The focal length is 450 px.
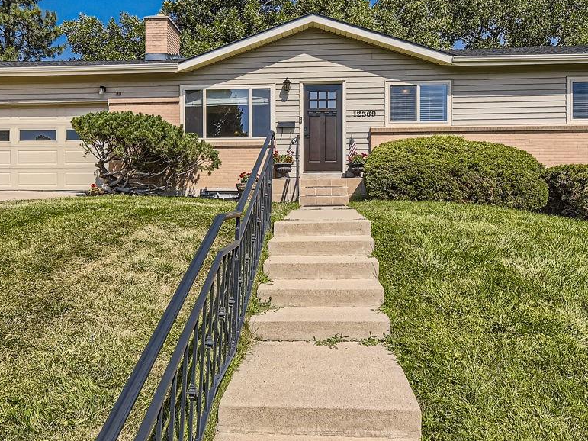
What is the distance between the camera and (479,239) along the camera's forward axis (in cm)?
463

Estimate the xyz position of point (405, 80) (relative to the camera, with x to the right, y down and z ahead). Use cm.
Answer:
(238, -306, 961)

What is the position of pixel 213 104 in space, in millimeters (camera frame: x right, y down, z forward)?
(-1821, -2629, 9856)

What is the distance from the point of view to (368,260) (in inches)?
161

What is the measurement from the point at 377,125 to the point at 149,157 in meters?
4.80

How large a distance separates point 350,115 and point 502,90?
10.7ft

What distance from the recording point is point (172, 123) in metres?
9.82

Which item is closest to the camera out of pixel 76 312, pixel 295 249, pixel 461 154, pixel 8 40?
pixel 76 312

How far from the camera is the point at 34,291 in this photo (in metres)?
3.83

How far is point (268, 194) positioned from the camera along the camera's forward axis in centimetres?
487

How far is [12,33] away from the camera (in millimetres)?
21496

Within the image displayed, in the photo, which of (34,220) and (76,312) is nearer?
(76,312)

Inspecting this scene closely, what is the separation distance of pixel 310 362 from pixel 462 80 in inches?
331

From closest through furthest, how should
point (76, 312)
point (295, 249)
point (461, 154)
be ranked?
1. point (76, 312)
2. point (295, 249)
3. point (461, 154)

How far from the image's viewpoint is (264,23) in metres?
20.2

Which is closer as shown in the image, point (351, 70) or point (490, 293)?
point (490, 293)

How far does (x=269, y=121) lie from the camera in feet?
32.1

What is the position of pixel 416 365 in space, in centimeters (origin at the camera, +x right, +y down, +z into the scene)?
(76, 89, 297)

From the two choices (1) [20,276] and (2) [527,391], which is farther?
(1) [20,276]

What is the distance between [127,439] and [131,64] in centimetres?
880

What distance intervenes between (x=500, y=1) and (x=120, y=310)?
23.9 meters

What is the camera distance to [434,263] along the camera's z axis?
163 inches

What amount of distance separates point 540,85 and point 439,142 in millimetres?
3346
